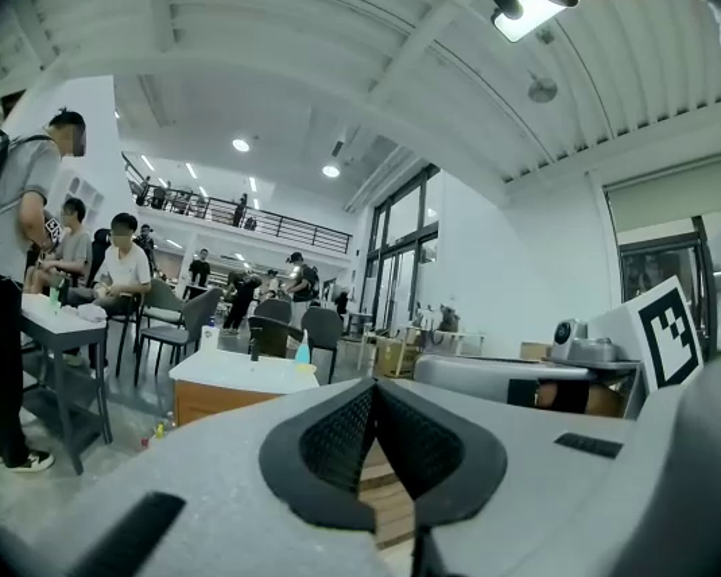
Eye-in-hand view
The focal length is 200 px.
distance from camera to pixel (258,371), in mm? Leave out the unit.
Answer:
901
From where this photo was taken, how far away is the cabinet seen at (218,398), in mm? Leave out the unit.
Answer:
657
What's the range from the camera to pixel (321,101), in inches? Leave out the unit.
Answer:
48.6
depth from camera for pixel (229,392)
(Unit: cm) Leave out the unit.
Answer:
67.7
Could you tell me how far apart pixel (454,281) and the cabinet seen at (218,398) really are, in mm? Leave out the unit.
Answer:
2974
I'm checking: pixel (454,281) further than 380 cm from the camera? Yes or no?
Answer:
no
